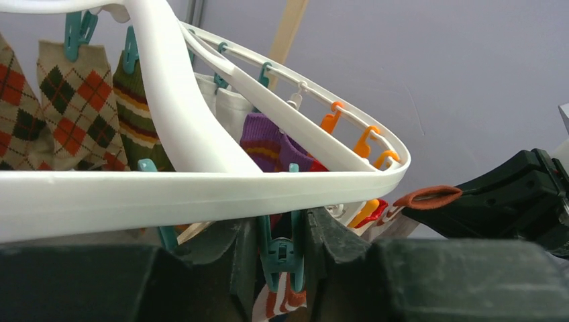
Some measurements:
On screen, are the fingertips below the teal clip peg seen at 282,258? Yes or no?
No

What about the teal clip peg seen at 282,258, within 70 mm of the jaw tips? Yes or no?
Yes

